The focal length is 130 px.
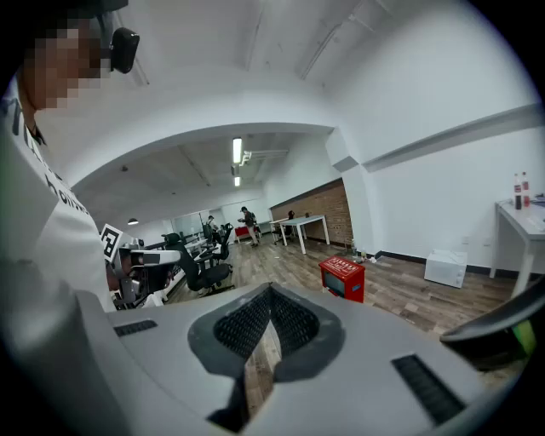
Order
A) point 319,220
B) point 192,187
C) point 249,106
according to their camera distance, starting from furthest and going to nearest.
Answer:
point 192,187, point 319,220, point 249,106

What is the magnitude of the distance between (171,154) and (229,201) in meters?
3.539

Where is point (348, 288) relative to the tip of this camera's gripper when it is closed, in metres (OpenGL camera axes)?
(0.550, -0.417, -0.654)

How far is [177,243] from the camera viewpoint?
1.647m

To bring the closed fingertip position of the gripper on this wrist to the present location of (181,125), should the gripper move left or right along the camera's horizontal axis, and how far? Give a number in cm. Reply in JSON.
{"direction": "left", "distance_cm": 100.2}

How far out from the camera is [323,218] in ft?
9.801

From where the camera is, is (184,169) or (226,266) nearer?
(226,266)

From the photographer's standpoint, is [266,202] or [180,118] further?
[266,202]

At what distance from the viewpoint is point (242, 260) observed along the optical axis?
3.456 m

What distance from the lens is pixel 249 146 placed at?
11.646 feet

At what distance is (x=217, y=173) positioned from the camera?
16.683 feet

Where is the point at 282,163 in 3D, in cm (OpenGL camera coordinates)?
(39.1, 201.2, -422.3)

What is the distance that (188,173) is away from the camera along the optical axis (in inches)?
171.75

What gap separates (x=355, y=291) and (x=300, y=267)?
148.7 centimetres

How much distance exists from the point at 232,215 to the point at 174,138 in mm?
5287

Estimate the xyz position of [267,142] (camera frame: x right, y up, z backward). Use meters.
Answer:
(-0.095, 2.344, -3.494)

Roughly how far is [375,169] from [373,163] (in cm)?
9.9

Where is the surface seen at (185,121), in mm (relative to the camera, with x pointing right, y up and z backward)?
(-984, 1147, -1094)

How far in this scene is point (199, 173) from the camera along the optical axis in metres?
4.552

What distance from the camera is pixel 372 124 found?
1.198 metres

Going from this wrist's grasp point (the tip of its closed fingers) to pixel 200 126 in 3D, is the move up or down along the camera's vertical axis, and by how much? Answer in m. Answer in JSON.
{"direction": "up", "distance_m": 1.109}

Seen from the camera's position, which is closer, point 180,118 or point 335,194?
point 180,118

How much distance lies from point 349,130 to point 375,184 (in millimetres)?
916

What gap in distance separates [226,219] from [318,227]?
14.696ft

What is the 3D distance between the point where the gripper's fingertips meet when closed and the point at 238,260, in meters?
3.719

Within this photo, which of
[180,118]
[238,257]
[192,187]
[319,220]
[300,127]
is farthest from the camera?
[192,187]

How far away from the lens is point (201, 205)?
578.6 centimetres
